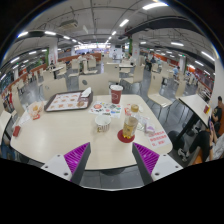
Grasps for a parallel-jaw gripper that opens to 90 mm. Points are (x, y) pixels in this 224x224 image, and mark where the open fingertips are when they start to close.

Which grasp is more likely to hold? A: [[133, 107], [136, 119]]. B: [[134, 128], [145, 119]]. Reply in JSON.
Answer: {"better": "A", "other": "misses"}

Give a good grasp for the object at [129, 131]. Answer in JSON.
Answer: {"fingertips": [[125, 108], [142, 117]]}

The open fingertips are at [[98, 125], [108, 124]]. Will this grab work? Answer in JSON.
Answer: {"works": false, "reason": "too_narrow"}

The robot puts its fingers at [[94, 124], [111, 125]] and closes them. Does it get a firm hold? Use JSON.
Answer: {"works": true}

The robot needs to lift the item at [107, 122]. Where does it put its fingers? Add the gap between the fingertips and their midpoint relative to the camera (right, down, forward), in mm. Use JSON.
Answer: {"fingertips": [[94, 125], [111, 125]], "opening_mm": 90, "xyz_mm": [-49, 74, 457]}

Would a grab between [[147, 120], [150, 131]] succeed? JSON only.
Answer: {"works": false, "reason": "finger_hits_object"}

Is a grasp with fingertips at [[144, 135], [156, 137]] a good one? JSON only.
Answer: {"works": false, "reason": "misses"}

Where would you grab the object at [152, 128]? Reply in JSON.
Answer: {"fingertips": [[143, 127], [155, 130]]}

